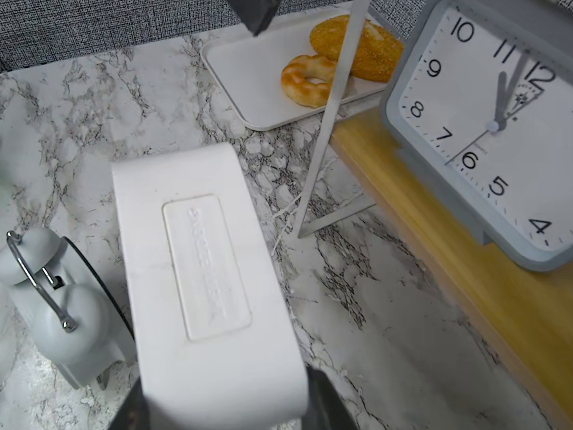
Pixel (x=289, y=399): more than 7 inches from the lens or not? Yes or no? No
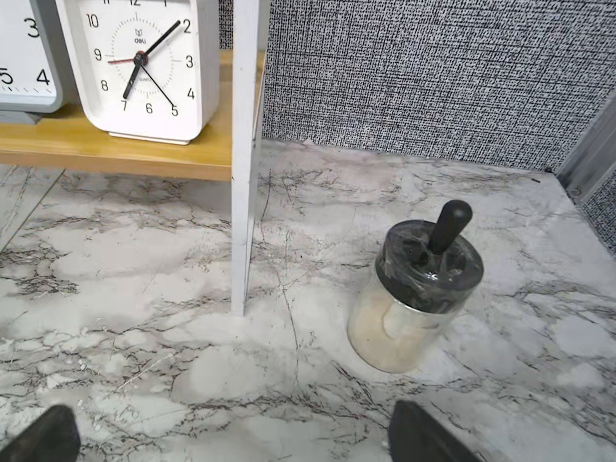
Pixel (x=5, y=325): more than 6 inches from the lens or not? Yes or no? Yes
